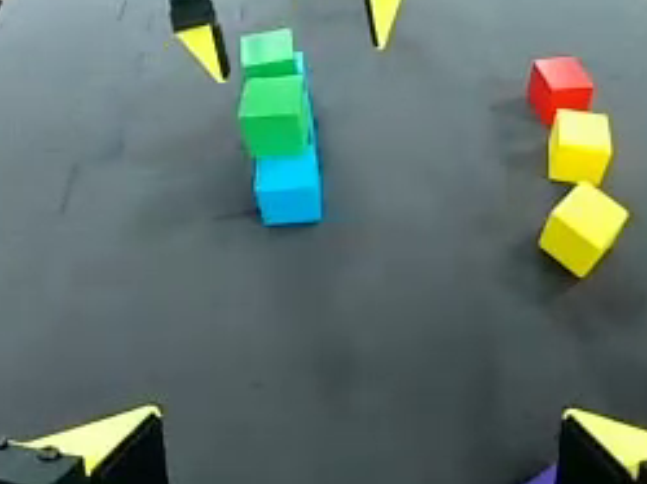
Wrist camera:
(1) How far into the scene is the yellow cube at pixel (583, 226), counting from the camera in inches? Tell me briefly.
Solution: 9.7 in from the camera.
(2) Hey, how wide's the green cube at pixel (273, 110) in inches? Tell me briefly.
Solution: Around 1.3 in, I'd say.
